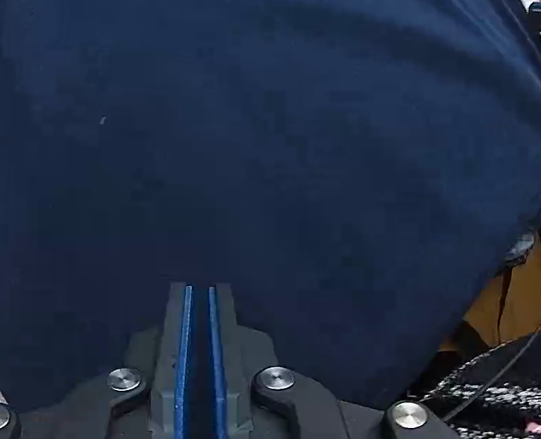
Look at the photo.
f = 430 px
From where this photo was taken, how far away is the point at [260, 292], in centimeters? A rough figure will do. 18 centimeters
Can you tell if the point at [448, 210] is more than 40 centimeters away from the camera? no
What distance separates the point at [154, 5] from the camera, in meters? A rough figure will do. 0.17 meters
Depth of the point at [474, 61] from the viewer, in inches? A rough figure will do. 10 inches
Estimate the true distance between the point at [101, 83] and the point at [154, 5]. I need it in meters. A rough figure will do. 0.05 meters
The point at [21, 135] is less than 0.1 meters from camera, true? no
